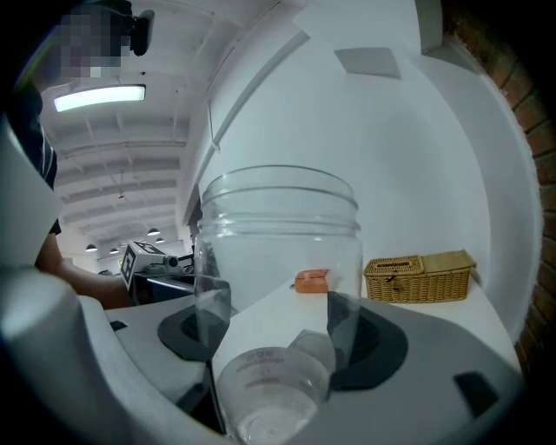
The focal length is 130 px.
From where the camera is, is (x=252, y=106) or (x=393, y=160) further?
(x=252, y=106)

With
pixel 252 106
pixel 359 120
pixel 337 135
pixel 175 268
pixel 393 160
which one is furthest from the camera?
pixel 252 106

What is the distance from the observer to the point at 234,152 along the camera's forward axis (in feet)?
3.341

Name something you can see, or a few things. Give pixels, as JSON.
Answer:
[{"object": "clear plastic cup", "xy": [278, 261]}]

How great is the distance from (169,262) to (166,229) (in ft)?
24.239

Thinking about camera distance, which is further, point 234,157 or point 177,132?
point 177,132

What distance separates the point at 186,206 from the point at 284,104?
3.250 meters

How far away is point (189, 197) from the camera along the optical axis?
2.401 metres

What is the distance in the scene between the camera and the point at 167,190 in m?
4.004

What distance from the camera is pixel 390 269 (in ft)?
0.988

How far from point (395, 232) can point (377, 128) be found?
385 millimetres

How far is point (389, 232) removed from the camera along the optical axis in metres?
0.389

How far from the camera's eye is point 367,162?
1.330 ft

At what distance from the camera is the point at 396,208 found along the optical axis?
362 millimetres

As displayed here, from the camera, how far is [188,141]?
212.7cm

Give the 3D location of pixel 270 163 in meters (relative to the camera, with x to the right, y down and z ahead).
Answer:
(-0.044, -0.361, 0.748)

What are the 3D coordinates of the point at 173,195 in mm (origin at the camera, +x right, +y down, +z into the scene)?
(-4232, -1126, 4437)

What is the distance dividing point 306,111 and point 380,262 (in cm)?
73.4
